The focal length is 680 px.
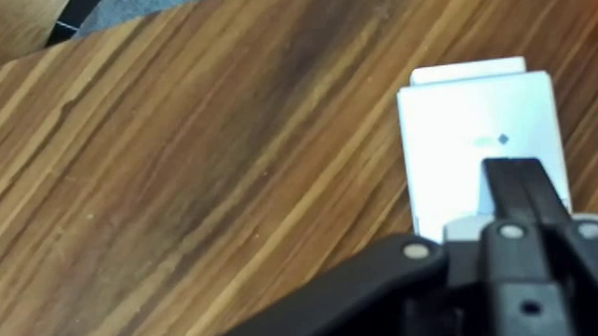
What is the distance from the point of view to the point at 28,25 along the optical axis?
4.141 ft

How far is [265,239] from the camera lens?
0.665ft

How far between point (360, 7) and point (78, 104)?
0.294ft

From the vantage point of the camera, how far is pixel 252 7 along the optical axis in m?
0.21

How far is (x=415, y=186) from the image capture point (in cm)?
18.4

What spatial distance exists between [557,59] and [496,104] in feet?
0.11

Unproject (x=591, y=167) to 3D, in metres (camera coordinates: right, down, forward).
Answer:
(0.087, 0.000, 0.194)

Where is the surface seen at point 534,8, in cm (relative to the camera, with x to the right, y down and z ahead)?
(7.2, -4.9, 20.2)

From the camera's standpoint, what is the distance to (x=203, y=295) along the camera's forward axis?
20.3 cm

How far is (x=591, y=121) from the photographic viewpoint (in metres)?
0.20

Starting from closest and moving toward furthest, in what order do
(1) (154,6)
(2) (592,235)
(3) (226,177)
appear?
(2) (592,235) → (3) (226,177) → (1) (154,6)

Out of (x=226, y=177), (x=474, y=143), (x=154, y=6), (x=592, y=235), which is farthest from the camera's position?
(x=154, y=6)

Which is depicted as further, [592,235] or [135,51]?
[135,51]

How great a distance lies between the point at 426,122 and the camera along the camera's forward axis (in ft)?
0.61

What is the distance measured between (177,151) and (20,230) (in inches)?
1.95

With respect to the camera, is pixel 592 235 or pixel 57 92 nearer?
pixel 592 235

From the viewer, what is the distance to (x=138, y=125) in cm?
21.1

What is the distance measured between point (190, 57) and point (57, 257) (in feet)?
0.23

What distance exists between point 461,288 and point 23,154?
0.479ft

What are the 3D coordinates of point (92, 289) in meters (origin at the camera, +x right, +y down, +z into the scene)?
(-0.058, 0.035, 0.207)

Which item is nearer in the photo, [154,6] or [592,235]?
[592,235]

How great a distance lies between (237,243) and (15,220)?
65 millimetres

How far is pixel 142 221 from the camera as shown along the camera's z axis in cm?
20.7
